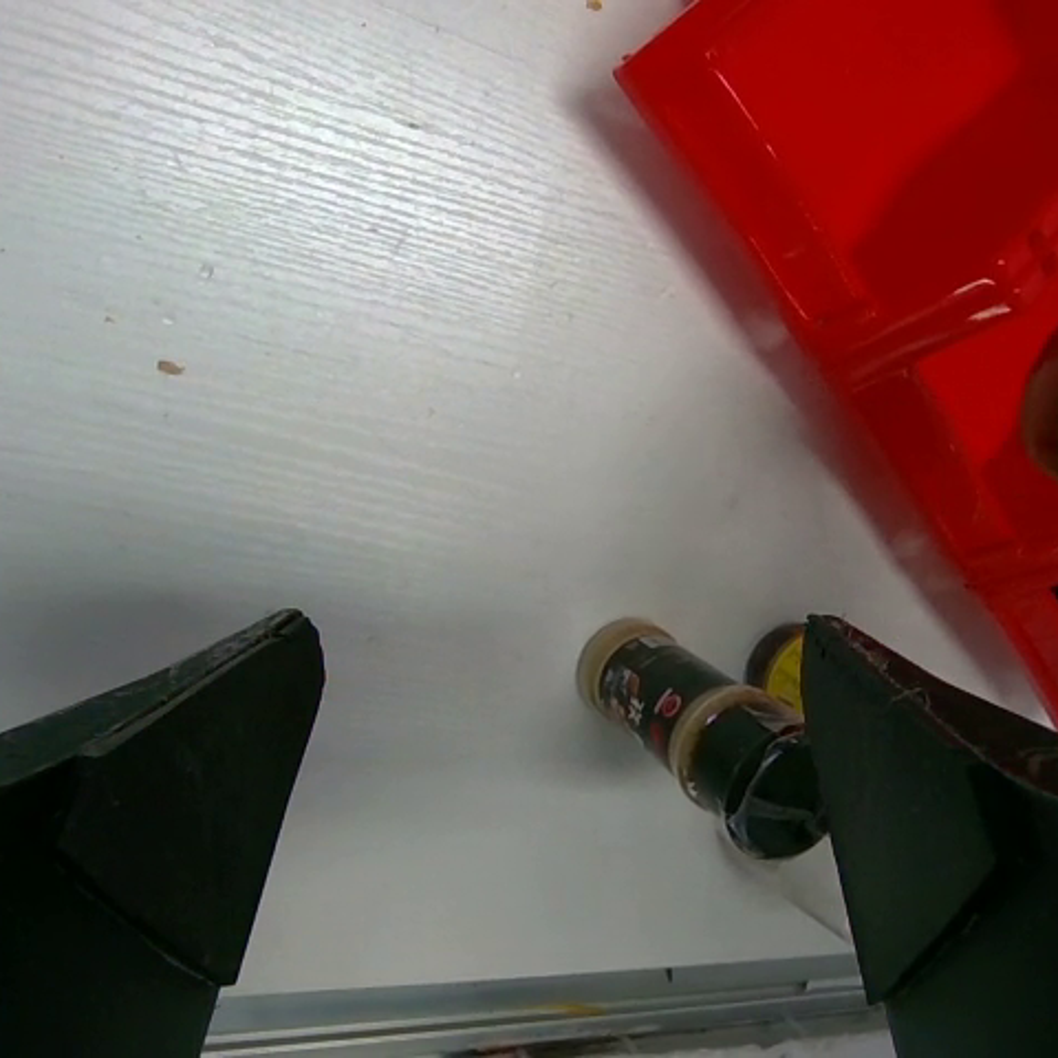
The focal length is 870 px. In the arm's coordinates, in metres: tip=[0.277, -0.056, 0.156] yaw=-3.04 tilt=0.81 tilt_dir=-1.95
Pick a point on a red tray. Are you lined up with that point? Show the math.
Red tray: at (942, 175)
Going straight down, the gripper lands at: (372, 509)
Offset right in the picture ≈ 0.215 m
Offset up in the picture ≈ 0.119 m
Picture right, in the arm's axes = (cos(yaw), sin(yaw)) = (cos(-3.04), sin(-3.04)) = (-0.995, -0.101)
Picture up, in the arm's axes = (-sin(yaw), cos(yaw)) = (0.101, -0.995)
Move = offset right × picture right + offset up × picture up = 0.215 × (-0.995, -0.101) + 0.119 × (0.101, -0.995) = (-0.202, -0.140) m
Goal = tip + move = (0.277, -0.056) + (-0.202, -0.140) = (0.075, -0.196) m
Length of the move = √((-0.202)² + (-0.140)²) = 0.246 m
Lined up (within 0.02 m)? 0.246 ≥ 0.02, so no
